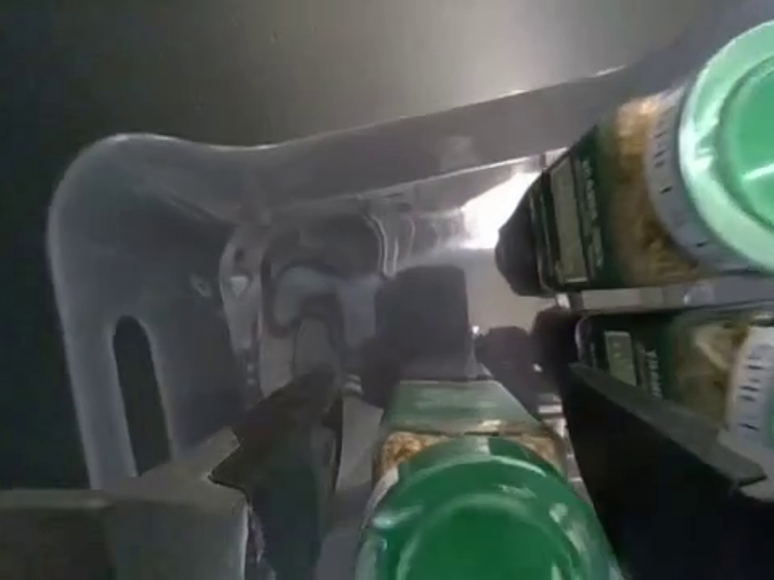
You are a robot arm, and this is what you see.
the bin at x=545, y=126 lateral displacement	0.043 m to the right
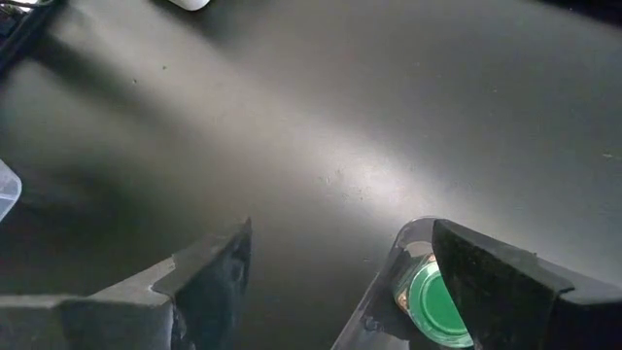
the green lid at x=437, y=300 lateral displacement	0.055 m to the right
